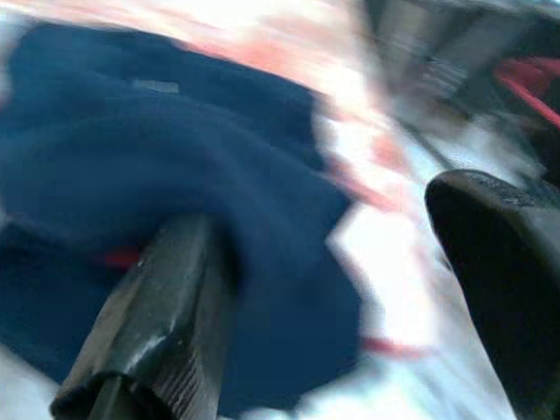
est. distance the surface at (235, 14) to the surface at (152, 215) (millimeters) ... 380
camera depth of the surface at (251, 248) (millimeters) ... 81
3D dist the surface at (190, 161) to the surface at (222, 190) (millimeters) ... 10
nearer item, the surface at (222, 190) vs the surface at (301, 193) ... surface at (222, 190)
